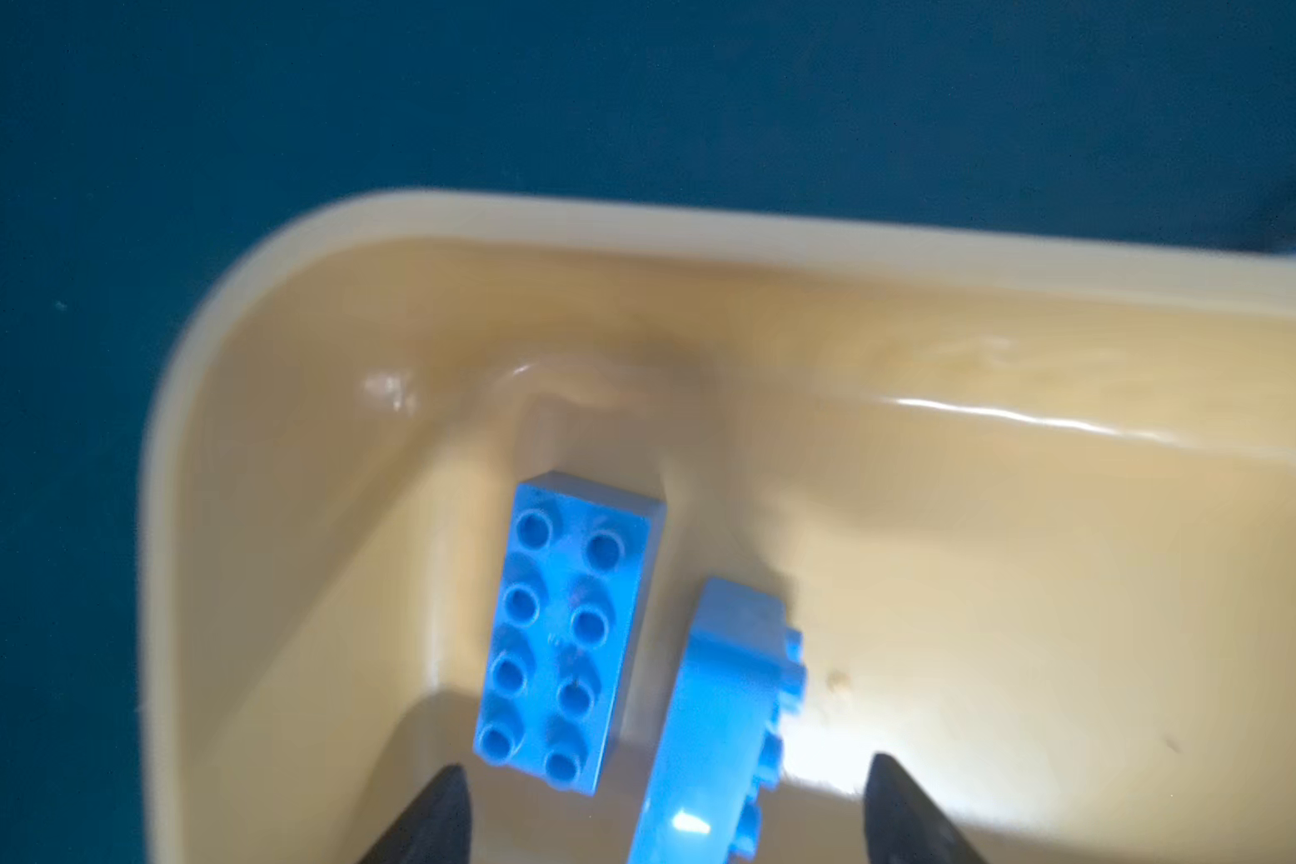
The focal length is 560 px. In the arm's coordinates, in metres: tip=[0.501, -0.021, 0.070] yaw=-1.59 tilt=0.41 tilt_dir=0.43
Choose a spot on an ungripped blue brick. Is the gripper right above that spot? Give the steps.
Ungripped blue brick: pixel (703, 736)
Going straight down, the gripper lands at: (669, 733)
Offset right in the image ≈ 0.007 m
Offset up in the image ≈ 0.000 m
Image right, in the arm's axes = (cos(yaw), sin(yaw)) = (cos(-1.59), sin(-1.59)) = (-0.019, -1.000)
Image up, in the arm's axes = (-sin(yaw), cos(yaw)) = (1.000, -0.019)
Move = offset right × image right + offset up × image up = 0.007 × (-0.019, -1.000) + 0.000 × (1.000, -0.019) = (0.000, -0.007) m
Goal = tip + move = (0.501, -0.021) + (0.000, -0.007) = (0.501, -0.028) m
Distance to move = √(0.000² + (-0.007)²) = 0.007 m
Lined up (within 0.02 m)? 0.007 < 0.02, so yes
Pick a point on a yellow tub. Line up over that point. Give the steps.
Yellow tub: pixel (1084, 277)
Going straight down, the gripper lands at: (669, 733)
Offset right in the image ≈ 0.054 m
Offset up in the image ≈ 0.072 m
Image right, in the arm's axes = (cos(yaw), sin(yaw)) = (cos(-1.59), sin(-1.59)) = (-0.019, -1.000)
Image up, in the arm's axes = (-sin(yaw), cos(yaw)) = (1.000, -0.019)
Move = offset right × image right + offset up × image up = 0.054 × (-0.019, -1.000) + 0.072 × (1.000, -0.019) = (0.071, -0.055) m
Goal = tip + move = (0.501, -0.021) + (0.071, -0.055) = (0.572, -0.076) m
Distance to move = √(0.071² + (-0.055)²) = 0.090 m
Lined up before moving (within 0.02 m)? 0.090 ≥ 0.02, so no
